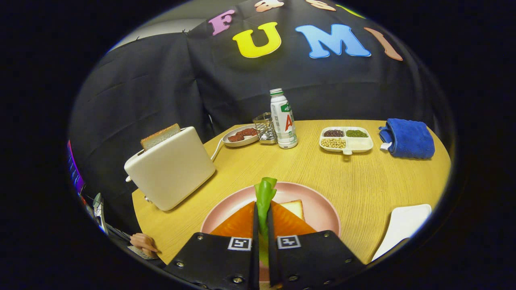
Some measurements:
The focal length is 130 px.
After a left-right mirror of this image, would the toaster sit in the right or left half?
right

If you stood behind the lens, would the bottle at (280, 106) be on your right compared to the toaster?
yes

